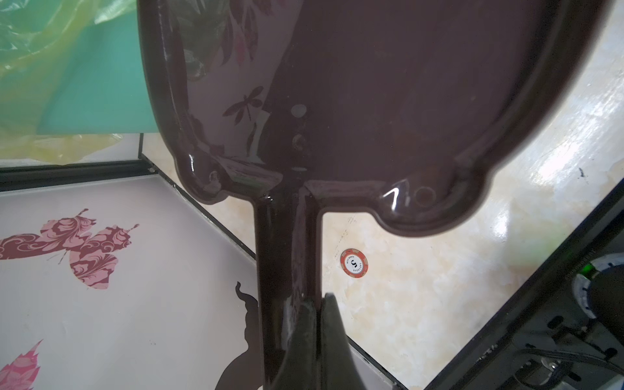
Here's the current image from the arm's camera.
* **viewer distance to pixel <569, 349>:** 209 mm.
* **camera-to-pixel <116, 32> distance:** 127 mm.
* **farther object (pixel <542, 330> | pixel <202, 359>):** Pixel <202, 359>.
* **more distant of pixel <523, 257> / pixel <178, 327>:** Pixel <178, 327>.
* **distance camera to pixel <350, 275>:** 315 mm.
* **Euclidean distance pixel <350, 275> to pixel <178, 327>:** 267 mm.
